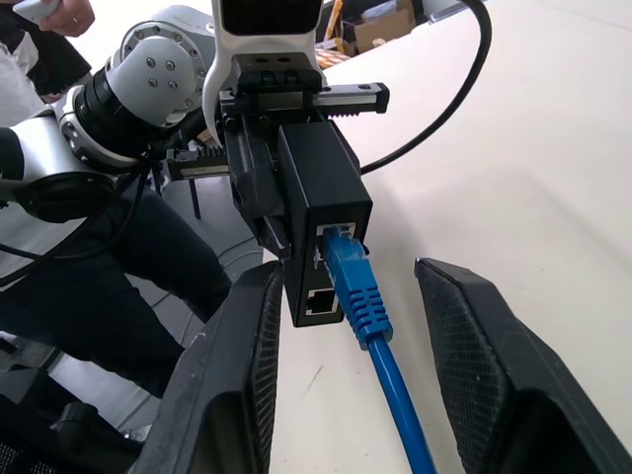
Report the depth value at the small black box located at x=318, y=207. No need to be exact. about 11 cm
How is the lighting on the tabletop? The tabletop is brightly and fairly evenly lit, with only soft shadows.
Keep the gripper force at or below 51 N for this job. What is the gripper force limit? 51 N
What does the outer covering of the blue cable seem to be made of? Flexible plastic
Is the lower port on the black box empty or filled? Empty
